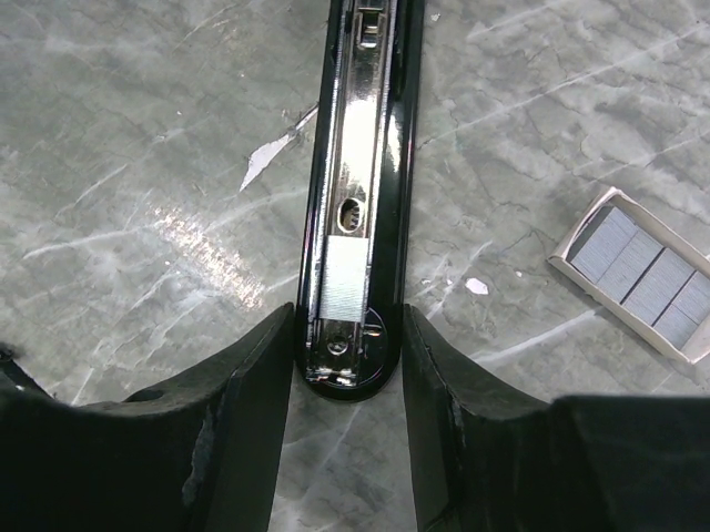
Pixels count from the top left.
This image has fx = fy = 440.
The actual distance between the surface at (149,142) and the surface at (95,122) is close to 21 mm.
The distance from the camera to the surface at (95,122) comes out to 155 mm.
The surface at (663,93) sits 154 mm from the camera.
